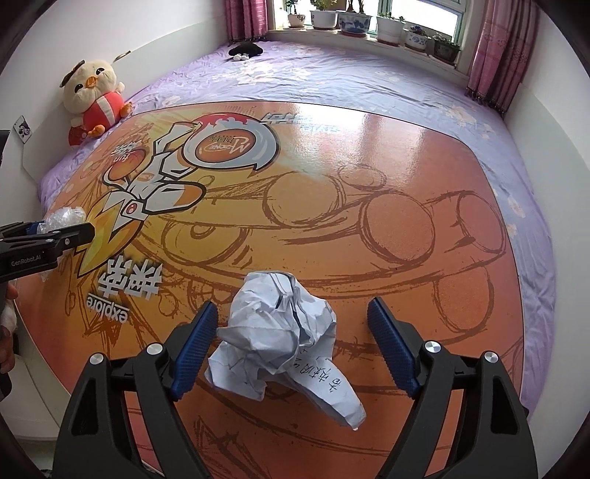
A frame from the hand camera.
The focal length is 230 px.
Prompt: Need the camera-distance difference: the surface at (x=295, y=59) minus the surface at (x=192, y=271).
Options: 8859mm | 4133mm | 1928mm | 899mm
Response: 899mm

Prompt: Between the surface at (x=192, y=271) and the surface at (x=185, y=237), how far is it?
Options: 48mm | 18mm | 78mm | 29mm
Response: 29mm

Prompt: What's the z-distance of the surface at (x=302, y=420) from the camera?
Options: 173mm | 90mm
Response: 90mm

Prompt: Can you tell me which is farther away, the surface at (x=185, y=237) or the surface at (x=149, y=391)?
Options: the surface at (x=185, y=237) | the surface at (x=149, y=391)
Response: the surface at (x=185, y=237)

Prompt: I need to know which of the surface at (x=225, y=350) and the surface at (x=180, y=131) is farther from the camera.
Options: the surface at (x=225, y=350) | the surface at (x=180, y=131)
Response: the surface at (x=180, y=131)

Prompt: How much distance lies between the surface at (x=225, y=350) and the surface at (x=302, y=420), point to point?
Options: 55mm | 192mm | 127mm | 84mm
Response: 55mm

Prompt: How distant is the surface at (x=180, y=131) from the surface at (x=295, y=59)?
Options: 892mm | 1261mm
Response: 1261mm

